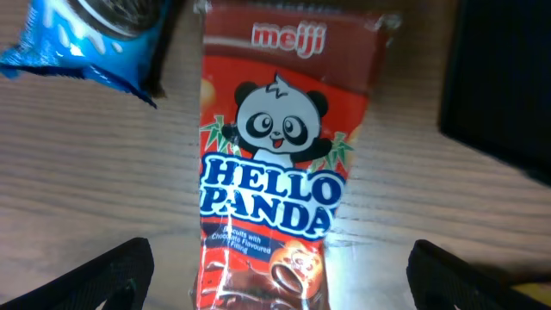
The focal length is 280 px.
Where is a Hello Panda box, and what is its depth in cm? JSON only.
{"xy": [294, 56], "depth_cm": 9.0}
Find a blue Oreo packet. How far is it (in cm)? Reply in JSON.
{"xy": [90, 38], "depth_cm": 9.8}
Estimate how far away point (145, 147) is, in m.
0.15
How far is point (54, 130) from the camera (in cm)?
15.3
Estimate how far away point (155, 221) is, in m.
0.17
